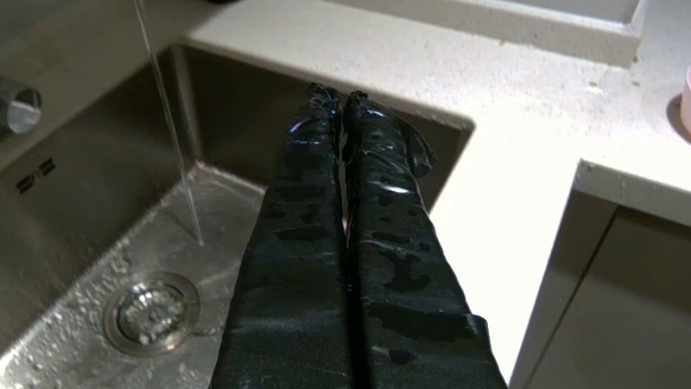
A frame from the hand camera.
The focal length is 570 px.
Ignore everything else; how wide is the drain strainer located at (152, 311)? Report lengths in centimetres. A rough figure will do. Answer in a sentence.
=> The breadth of the drain strainer located at (152, 311) is about 11 centimetres.
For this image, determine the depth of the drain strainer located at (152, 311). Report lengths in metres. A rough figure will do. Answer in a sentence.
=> The drain strainer located at (152, 311) has a depth from the camera of 0.68 metres.
